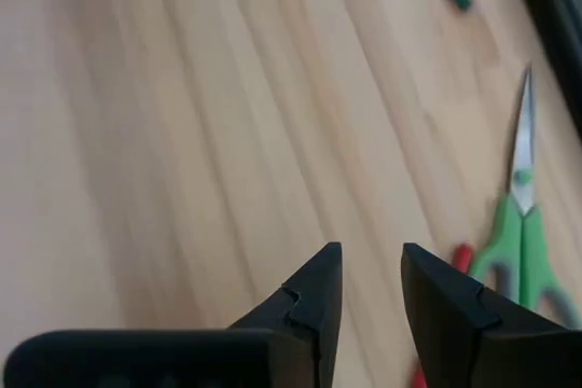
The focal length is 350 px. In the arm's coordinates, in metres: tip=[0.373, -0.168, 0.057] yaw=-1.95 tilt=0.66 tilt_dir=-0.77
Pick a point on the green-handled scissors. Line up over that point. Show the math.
Green-handled scissors: pixel (522, 233)
Where the gripper would land: (326, 266)
Error right in the image ≈ 0.113 m
Error up in the image ≈ 0.020 m
Image right, in the arm's axes = (cos(yaw), sin(yaw)) = (cos(-1.95), sin(-1.95)) = (-0.370, -0.929)
Image up, in the arm's axes = (-sin(yaw), cos(yaw)) = (0.929, -0.370)
Move = error right × image right + error up × image up = 0.113 × (-0.370, -0.929) + 0.020 × (0.929, -0.370) = (-0.023, -0.112) m
Goal = tip + move = (0.373, -0.168) + (-0.023, -0.112) = (0.350, -0.280) m
Length of the move = √((-0.023)² + (-0.112)²) = 0.114 m
Lined up before moving (within 0.02 m)? 0.114 ≥ 0.02, so no
